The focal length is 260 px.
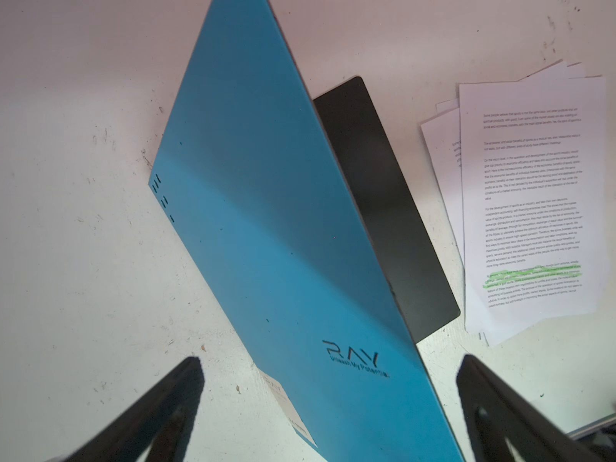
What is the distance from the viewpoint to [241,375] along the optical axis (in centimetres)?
31.3

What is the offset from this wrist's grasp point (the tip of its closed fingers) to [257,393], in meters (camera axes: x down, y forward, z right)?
(0.133, 0.222, -0.065)

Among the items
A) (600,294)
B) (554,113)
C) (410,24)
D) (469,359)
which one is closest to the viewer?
(469,359)

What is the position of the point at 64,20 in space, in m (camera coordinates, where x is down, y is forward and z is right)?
(-0.185, 0.257, -0.229)

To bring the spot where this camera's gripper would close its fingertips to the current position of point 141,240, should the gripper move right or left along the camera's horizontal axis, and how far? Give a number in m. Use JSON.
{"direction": "left", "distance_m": 0.180}

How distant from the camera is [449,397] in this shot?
0.34m

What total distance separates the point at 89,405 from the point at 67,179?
22.9cm

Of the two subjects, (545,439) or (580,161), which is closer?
(545,439)

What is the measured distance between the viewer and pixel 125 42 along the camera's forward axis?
0.26 meters

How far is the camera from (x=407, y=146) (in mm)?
299

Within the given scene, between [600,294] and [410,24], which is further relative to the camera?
[600,294]

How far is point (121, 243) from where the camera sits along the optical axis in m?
0.28

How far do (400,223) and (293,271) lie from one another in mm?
212

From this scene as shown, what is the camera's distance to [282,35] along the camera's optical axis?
0.255 ft

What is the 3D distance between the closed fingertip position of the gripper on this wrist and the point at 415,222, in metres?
0.26

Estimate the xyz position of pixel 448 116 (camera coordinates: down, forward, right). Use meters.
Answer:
(-0.129, 0.298, 0.169)

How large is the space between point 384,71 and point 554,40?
0.753ft

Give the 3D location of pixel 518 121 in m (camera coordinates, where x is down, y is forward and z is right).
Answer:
(-0.130, 0.308, 0.267)

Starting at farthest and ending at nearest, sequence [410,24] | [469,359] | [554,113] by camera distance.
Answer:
[554,113] > [410,24] > [469,359]

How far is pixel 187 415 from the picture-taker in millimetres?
89

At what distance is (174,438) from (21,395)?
346 mm

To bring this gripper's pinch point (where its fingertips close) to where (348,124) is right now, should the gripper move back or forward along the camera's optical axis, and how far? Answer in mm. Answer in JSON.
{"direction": "forward", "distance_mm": 194}

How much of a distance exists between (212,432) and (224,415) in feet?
0.08

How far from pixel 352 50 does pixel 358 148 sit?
100 millimetres

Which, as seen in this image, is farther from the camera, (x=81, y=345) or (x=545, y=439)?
(x=81, y=345)

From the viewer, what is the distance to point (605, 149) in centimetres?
32.4

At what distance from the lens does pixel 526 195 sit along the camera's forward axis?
0.32 m
